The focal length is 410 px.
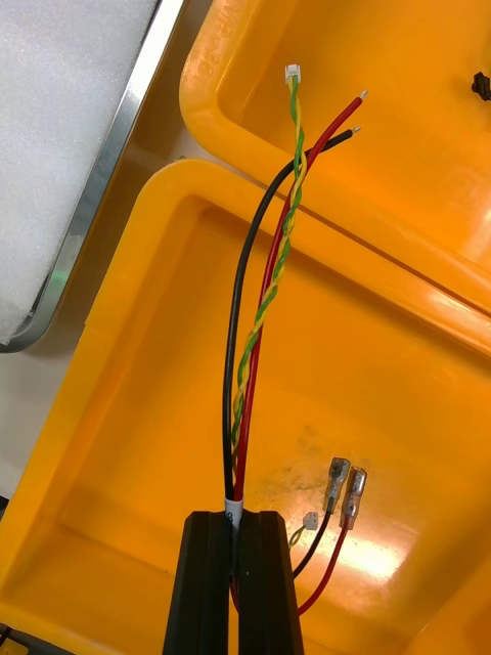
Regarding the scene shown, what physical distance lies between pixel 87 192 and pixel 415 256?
16.6cm

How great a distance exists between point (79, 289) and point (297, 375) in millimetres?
150

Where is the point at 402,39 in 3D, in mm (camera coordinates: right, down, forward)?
(86, -149, 206)

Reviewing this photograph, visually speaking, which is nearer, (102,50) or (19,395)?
(102,50)

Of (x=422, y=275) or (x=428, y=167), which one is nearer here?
(x=422, y=275)

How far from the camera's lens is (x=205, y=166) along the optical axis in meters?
0.168

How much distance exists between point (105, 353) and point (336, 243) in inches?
4.72

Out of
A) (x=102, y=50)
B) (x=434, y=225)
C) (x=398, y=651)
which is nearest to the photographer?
(x=102, y=50)

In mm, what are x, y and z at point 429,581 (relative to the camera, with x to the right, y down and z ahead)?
(149, 197, 309)

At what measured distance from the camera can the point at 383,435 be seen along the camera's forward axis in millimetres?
272

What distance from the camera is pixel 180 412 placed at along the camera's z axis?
27.5 cm

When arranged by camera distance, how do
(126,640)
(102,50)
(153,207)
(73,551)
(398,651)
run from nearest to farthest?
(153,207), (102,50), (126,640), (73,551), (398,651)

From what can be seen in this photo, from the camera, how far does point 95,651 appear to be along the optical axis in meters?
0.254

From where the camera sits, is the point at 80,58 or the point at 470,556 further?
the point at 470,556

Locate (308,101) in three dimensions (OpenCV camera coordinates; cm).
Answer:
(3.9, -12.2, 21.7)

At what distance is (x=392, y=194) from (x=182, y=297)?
5.38 inches

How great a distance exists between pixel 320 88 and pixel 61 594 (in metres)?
0.352

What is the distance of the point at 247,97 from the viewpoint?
0.704 feet

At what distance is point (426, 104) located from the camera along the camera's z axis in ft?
0.703

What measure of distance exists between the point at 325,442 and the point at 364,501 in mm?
58

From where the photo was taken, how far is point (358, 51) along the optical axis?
0.209m

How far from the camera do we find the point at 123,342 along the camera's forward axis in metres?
0.223

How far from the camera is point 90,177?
0.693 ft
